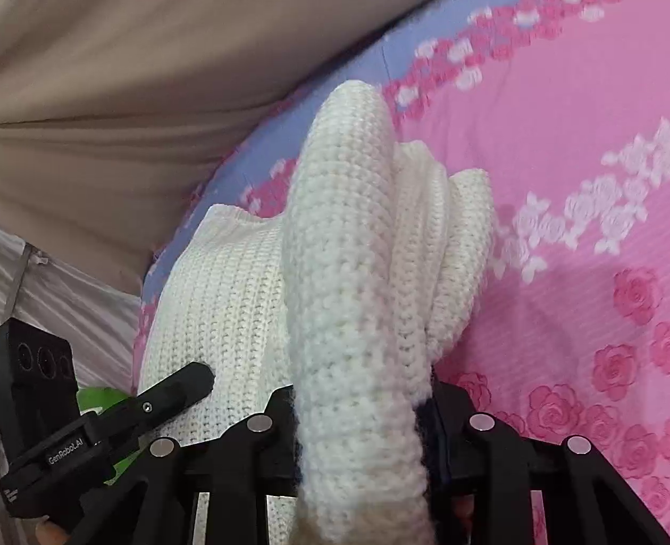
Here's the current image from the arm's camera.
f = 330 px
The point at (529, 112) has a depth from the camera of 24cm.
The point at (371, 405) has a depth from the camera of 7cm.
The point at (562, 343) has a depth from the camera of 17cm.
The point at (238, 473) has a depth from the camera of 6cm.
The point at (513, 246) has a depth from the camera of 22cm.
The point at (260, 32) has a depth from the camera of 43cm.
